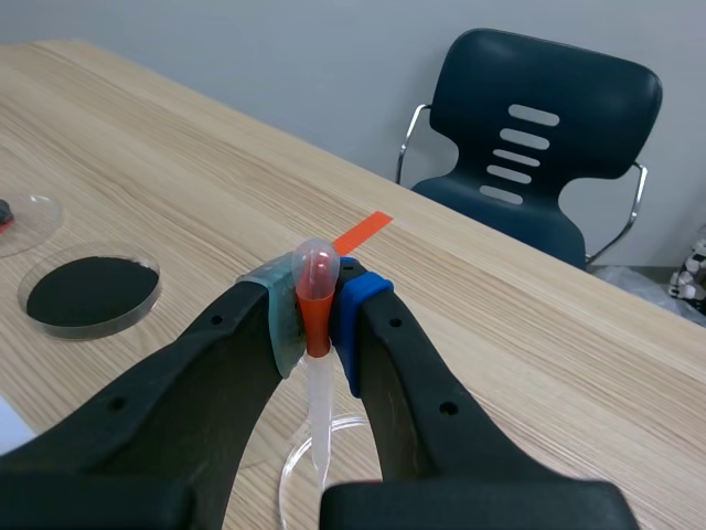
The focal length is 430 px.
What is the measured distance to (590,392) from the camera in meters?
0.305

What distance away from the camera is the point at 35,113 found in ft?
1.638

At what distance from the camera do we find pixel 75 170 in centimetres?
42.2

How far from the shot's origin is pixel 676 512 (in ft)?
0.812

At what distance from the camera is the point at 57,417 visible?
0.778 feet

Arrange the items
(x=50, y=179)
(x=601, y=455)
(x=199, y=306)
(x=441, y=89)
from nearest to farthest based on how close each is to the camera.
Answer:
(x=601, y=455) < (x=199, y=306) < (x=50, y=179) < (x=441, y=89)

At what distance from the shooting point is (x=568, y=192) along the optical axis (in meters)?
1.166

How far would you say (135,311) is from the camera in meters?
0.289

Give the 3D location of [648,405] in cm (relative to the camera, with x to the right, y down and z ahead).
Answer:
(20.5, 10.2, 30.3)

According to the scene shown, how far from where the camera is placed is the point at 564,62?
870mm

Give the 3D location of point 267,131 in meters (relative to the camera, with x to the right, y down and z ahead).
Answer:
(-0.117, -0.166, 0.546)

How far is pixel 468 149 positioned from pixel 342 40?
387mm

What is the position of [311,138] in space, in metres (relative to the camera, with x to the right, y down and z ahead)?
(-0.127, -0.326, 1.137)

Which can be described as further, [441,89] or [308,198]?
[441,89]

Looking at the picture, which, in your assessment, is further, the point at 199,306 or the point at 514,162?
the point at 514,162

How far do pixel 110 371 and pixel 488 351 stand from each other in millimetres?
255

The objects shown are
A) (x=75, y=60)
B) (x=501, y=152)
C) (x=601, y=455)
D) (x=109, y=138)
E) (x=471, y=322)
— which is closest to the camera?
(x=601, y=455)

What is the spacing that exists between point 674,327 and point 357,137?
35.24 inches

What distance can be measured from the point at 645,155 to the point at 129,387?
4.726ft

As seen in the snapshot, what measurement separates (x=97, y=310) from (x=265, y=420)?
0.142 m

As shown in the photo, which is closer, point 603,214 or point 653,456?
point 653,456

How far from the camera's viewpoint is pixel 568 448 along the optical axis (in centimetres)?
26.9

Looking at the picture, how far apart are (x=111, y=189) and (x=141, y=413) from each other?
16.43 inches
